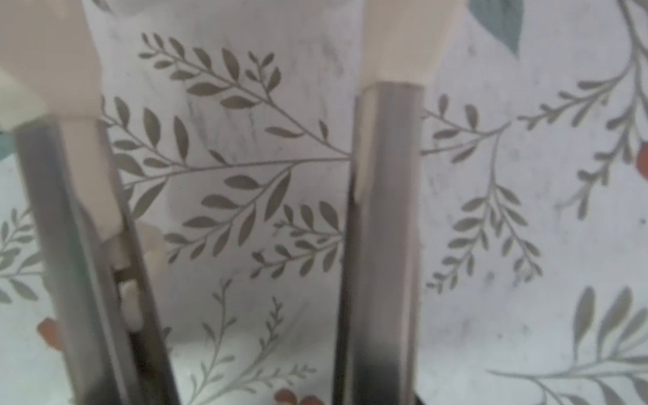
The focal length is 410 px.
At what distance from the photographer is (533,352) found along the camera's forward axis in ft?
0.395

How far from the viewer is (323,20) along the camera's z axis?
0.094 metres

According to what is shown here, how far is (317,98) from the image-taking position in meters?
0.098

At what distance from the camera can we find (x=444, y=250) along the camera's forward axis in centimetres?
11.1

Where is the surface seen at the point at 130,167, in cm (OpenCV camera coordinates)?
(-4.8, -0.8, 9.3)

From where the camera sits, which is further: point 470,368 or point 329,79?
point 470,368

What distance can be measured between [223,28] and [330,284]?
0.213 feet

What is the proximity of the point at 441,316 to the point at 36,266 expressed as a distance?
0.102 meters

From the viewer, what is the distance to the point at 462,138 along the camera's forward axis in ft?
0.347

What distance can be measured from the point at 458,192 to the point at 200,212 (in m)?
0.064

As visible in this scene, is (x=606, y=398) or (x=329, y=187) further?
(x=606, y=398)

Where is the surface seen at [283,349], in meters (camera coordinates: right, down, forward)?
(-0.011, 0.034, 0.109)

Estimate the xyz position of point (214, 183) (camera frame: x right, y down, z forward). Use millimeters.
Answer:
(-27, -4, 98)

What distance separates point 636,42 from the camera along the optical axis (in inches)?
4.25

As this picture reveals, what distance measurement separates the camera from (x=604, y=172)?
0.372ft

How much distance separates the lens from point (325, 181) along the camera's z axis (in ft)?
0.336

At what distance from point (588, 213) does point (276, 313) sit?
3.19 inches

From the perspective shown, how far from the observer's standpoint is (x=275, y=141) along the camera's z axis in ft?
0.322

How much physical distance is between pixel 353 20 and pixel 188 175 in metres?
0.054

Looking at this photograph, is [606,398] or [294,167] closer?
[294,167]

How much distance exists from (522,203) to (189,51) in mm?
89
